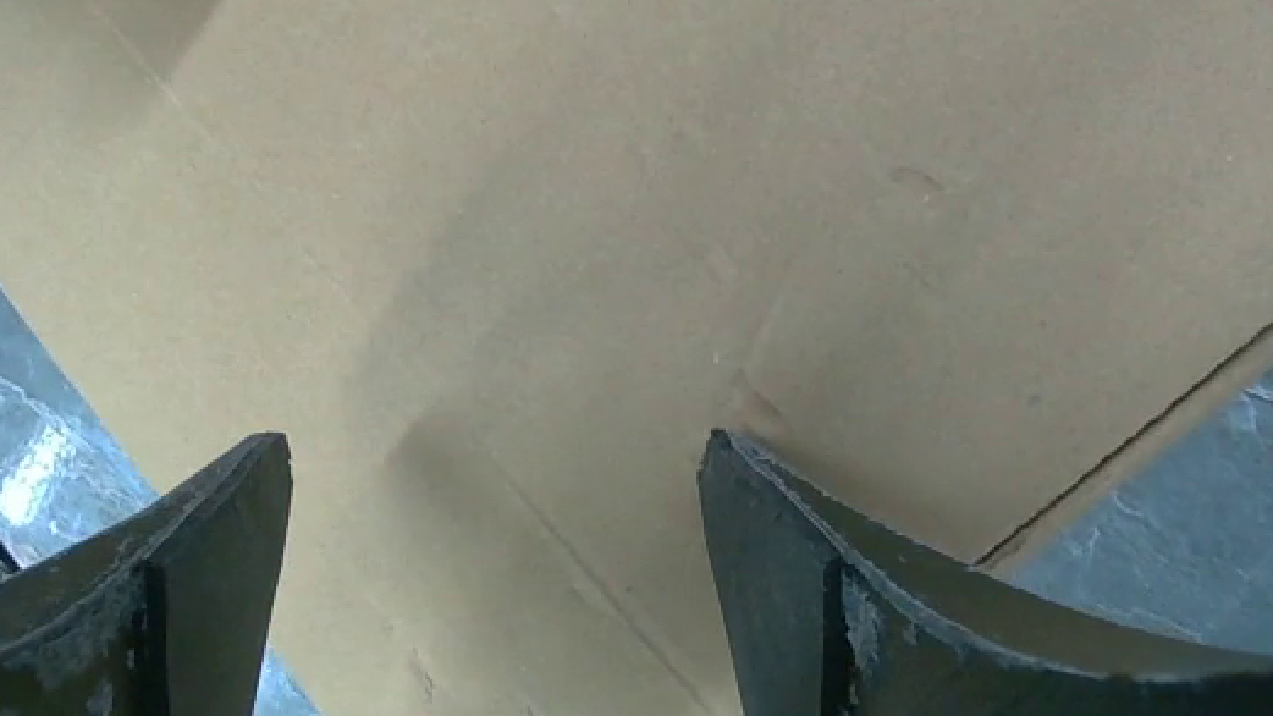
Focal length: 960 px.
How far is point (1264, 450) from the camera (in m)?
0.180
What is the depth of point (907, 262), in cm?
14.3
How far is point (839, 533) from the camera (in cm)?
10.2
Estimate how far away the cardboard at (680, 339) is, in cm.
17.0
